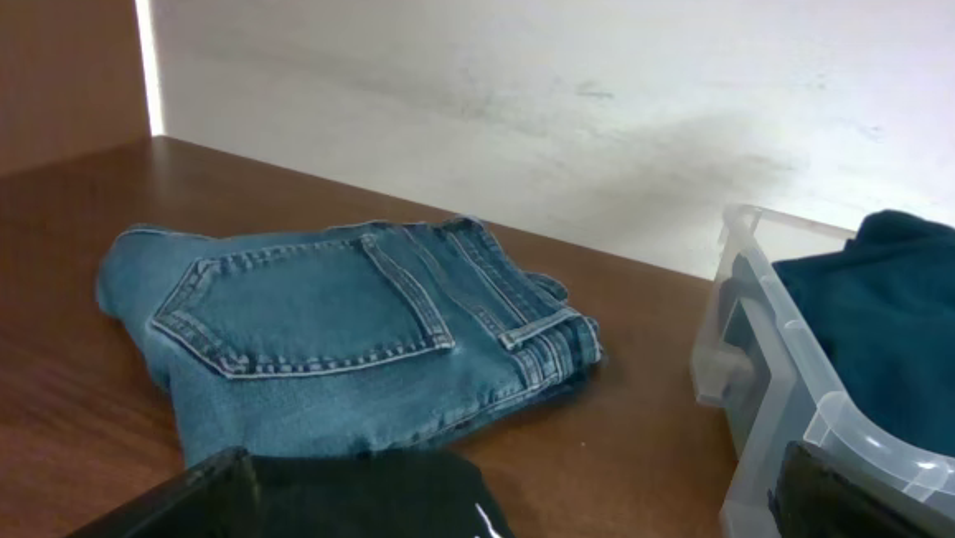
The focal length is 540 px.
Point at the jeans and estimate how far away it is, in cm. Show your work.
Position in the image: (343, 340)
Edge pixels: (137, 346), (595, 334)
Size in pixels = sqrt((595 - 137)**2 + (346 - 334)**2) = 458 px
True size ~ 26.5 cm
Distance from the camera = focal length * true size / size in pixels = 540 * 26.5 / 458 = 31.2 cm
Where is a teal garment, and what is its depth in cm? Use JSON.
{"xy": [922, 339], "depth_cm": 28.9}
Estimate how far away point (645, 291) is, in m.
0.566
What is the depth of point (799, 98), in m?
0.525
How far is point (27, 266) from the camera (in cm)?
39.6
